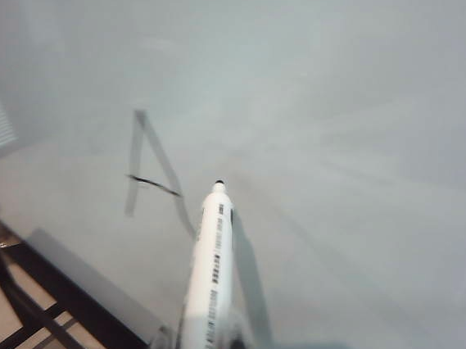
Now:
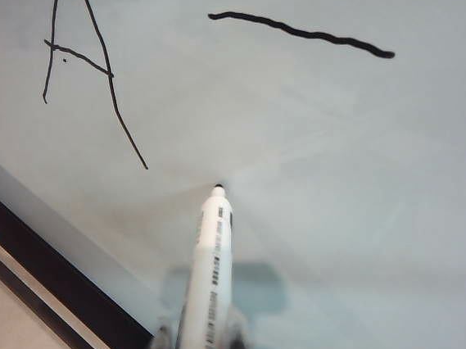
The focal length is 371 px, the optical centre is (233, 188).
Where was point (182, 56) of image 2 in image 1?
[227, 183]
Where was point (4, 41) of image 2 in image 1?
[97, 174]
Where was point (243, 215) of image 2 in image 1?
[289, 297]
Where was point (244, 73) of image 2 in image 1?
[272, 193]
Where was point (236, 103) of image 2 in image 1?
[269, 213]
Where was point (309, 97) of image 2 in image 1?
[319, 208]
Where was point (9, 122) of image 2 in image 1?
[98, 230]
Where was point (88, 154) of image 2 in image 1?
[161, 252]
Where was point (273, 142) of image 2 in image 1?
[301, 239]
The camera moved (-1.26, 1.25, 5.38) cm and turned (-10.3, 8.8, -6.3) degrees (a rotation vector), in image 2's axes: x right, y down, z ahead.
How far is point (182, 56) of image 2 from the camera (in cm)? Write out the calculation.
Match in image 1: (227, 183)
Lens distortion: small
Corrected for the turn = (227, 183) rotated by (10.3, -8.8, 6.3) degrees = (173, 111)
Parallax in y = 111 - 56 = 55 px
Pixels from centre = 111 - 188 = -77 px
Depth = (focal length · move down - pixels from centre · move ahead) / parallax = (371 · 1.25 - (-77) · 5.38) / 55 = (463.75 - (-414.26)) / 55 = 878.01 / 55 = 16.0 cm
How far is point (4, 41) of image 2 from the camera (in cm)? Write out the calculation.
Match in image 1: (97, 174)
Lens distortion: small
Corrected for the turn = (97, 174) rotated by (10.3, -8.8, 6.3) degrees = (29, 82)
Parallax in y = 82 - 41 = 41 px
Pixels from centre = 82 - 188 = -106 px
Depth = (focal length · move down - pixels from centre · move ahead) / parallax = (371 · 1.25 - (-106) · 5.38) / 41 = (463.75 - (-570.28)) / 41 = 1034.03 / 41 = 25.2 cm
